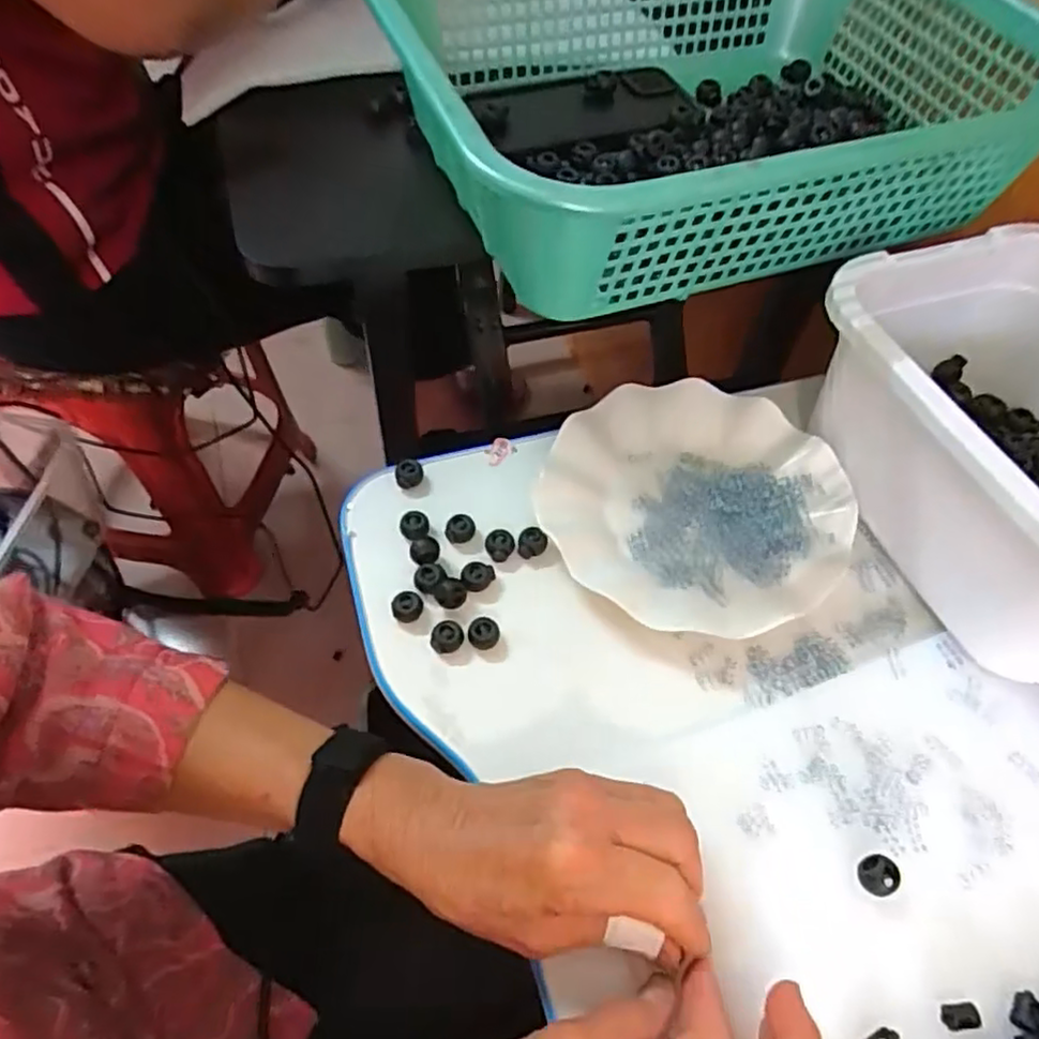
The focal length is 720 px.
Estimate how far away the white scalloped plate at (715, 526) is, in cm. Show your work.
Endpoints: (532, 507), (858, 507)
True span ≈ 20.0 cm
Apparent span = 858 - 532 = 326 px
Distance from the camera = focal length * true span / apparent span = 720 * 20.0 / 326 = 44.2 cm
